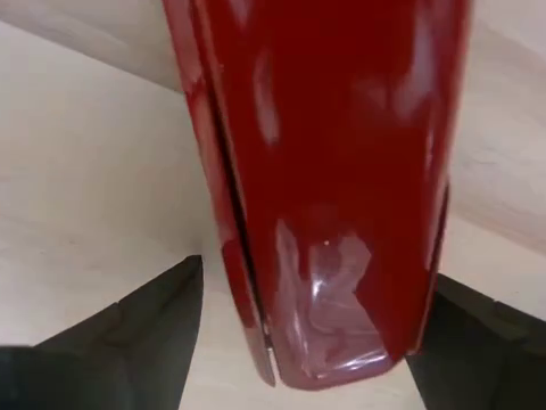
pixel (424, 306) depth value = 3.1 in
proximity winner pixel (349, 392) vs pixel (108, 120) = Pixel (108, 120)
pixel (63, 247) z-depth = 4.0 in
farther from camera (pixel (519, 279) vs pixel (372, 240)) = Pixel (519, 279)
